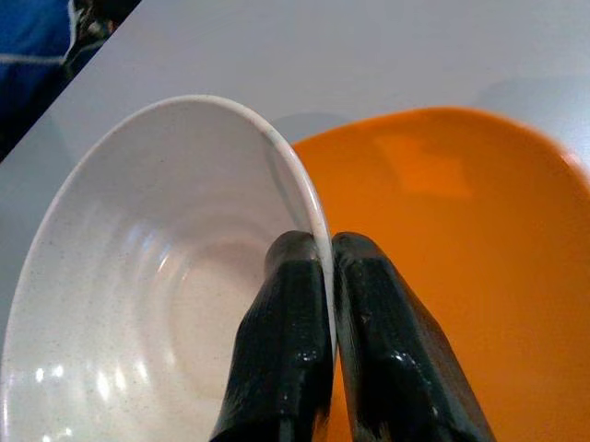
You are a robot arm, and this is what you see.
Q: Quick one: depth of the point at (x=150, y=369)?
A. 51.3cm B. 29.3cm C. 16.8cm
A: C.
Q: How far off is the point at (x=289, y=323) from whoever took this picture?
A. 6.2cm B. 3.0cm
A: A.
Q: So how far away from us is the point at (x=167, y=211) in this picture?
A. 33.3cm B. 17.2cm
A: B.
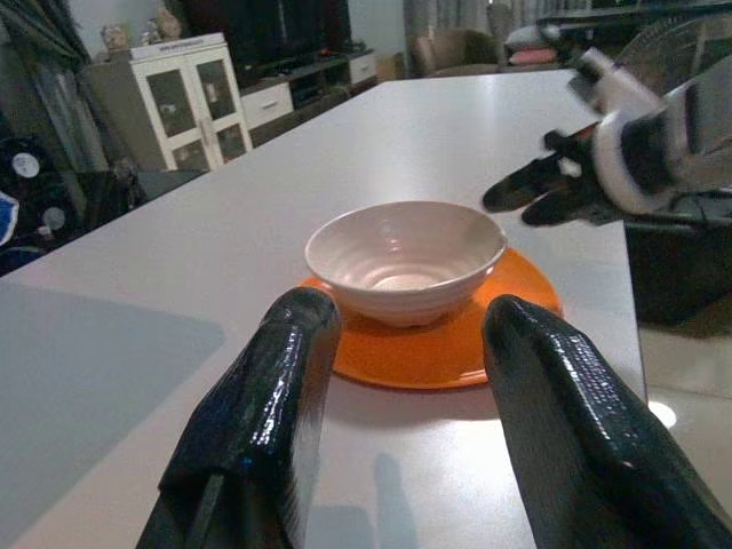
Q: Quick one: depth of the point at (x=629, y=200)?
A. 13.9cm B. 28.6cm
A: B.
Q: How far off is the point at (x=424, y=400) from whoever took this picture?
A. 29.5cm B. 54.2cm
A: A.
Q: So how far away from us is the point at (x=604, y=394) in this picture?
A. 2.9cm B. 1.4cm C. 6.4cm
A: C.
